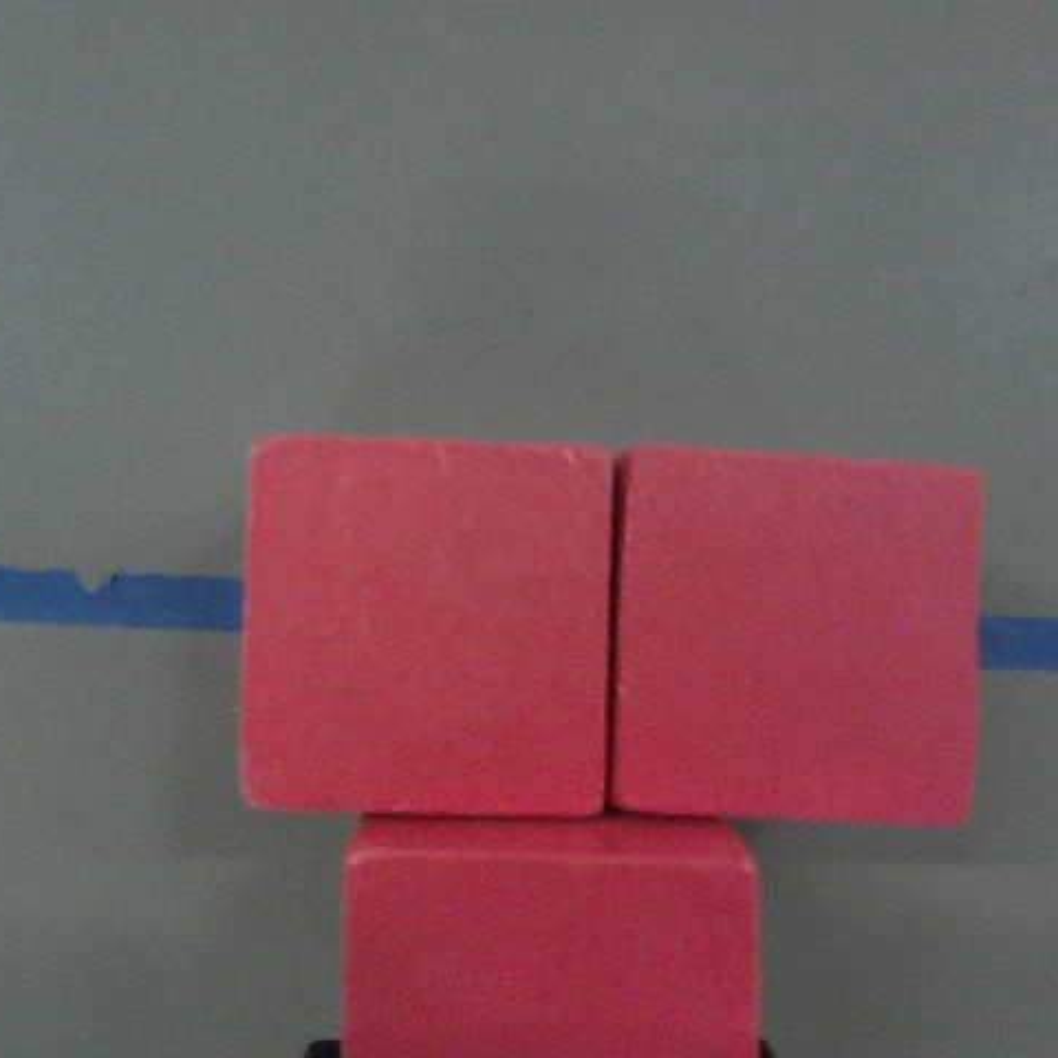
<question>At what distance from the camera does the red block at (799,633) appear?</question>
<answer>14.1 cm</answer>
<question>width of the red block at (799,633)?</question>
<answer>5.0 cm</answer>
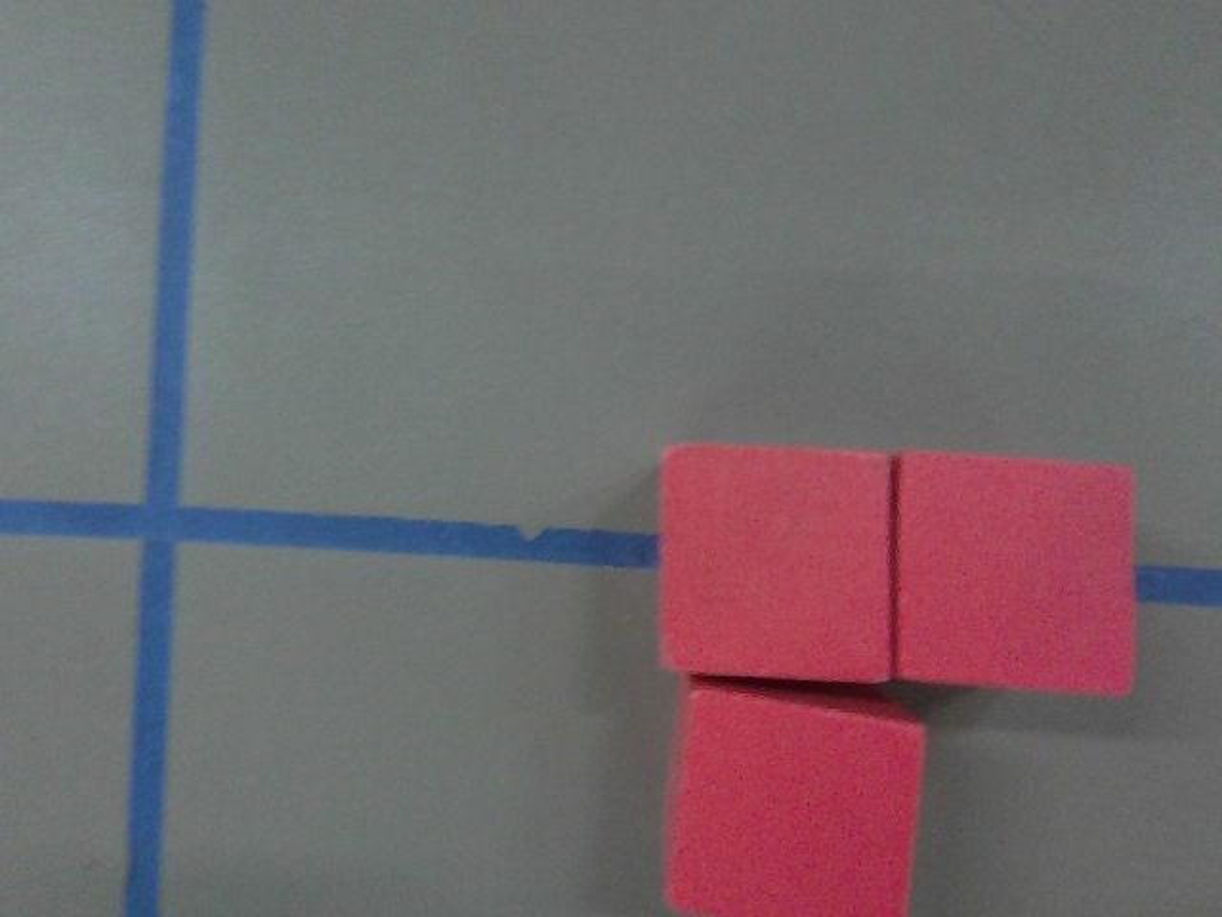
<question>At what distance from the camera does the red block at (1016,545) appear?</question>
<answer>19.0 cm</answer>
